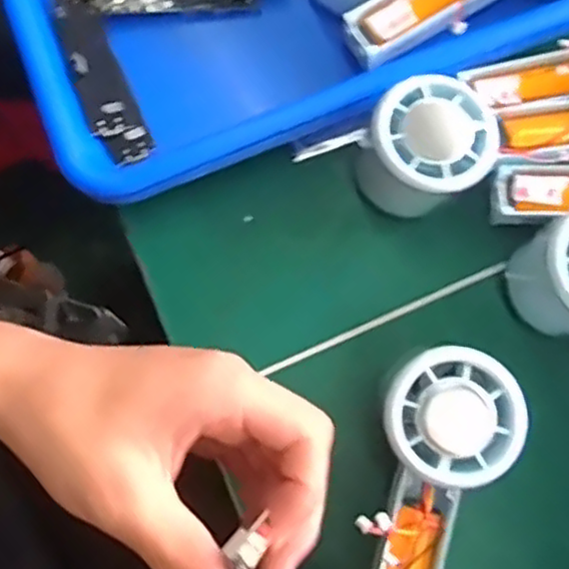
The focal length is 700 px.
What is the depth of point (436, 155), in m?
0.328
